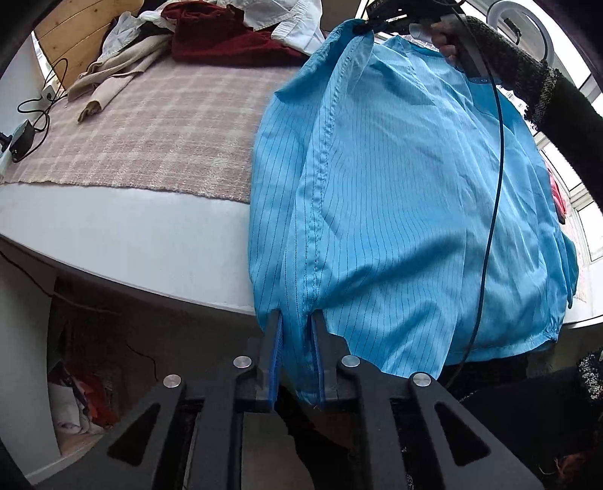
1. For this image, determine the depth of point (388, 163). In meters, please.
Approximately 0.18 m.
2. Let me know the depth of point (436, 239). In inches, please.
About 6 in.
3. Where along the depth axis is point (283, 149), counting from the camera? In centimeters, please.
About 16 cm.
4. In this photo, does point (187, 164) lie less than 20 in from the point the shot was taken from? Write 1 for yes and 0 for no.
1
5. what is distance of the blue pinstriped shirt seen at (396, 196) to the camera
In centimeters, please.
It's about 17 cm away.
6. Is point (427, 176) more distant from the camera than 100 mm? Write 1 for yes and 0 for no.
1
